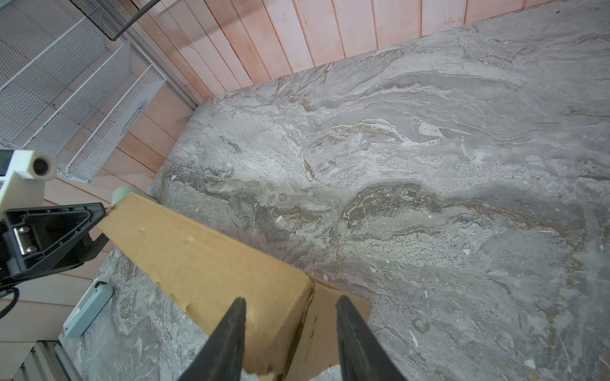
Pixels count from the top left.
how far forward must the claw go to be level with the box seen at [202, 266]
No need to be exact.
5 centimeters
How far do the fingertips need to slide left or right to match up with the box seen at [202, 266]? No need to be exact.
6 centimeters left
